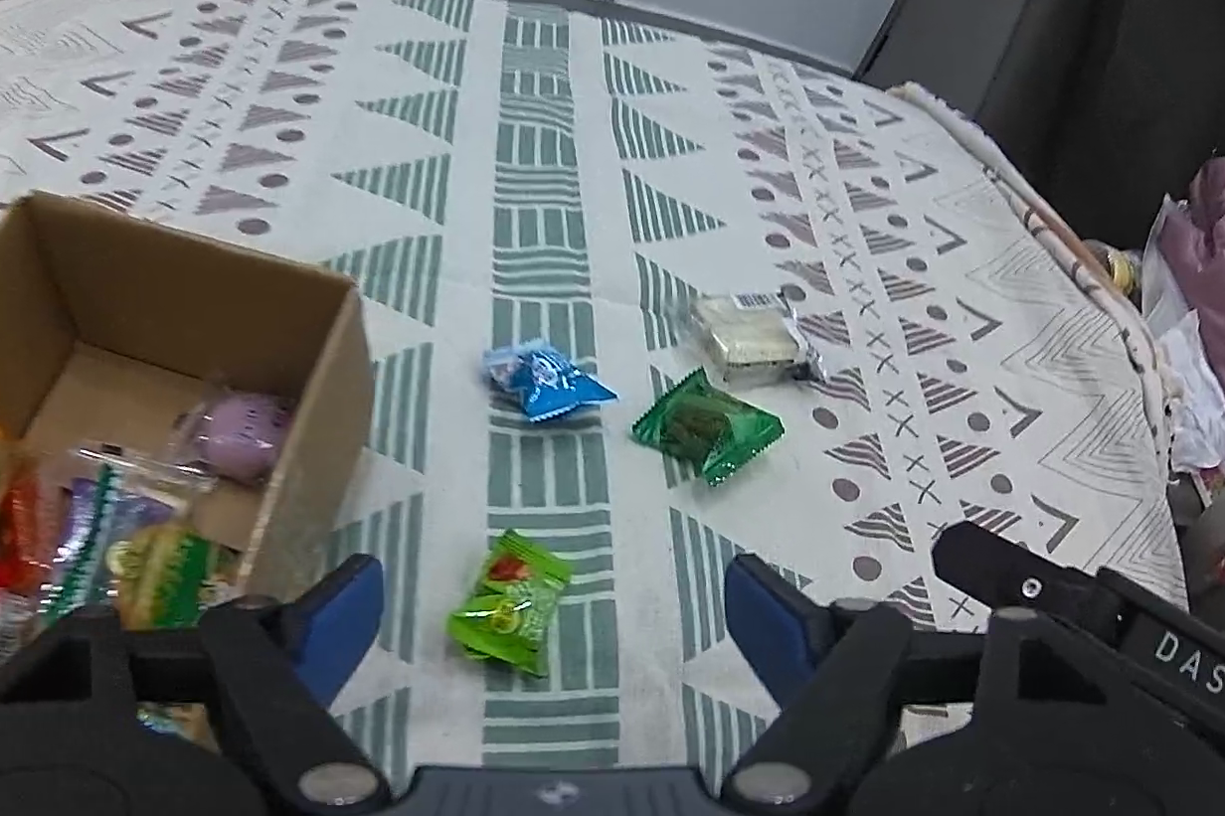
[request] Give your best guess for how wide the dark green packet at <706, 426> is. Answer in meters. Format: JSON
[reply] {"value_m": 0.056}
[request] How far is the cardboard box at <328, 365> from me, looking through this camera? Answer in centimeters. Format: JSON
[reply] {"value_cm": 22.3}
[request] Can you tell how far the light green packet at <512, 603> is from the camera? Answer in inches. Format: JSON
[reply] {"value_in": 11.0}
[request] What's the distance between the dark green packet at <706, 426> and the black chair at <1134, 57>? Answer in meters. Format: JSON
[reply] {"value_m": 0.686}
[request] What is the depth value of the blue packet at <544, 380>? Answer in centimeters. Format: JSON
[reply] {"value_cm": 33.4}
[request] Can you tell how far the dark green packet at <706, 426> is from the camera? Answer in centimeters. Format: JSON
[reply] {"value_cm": 34.2}
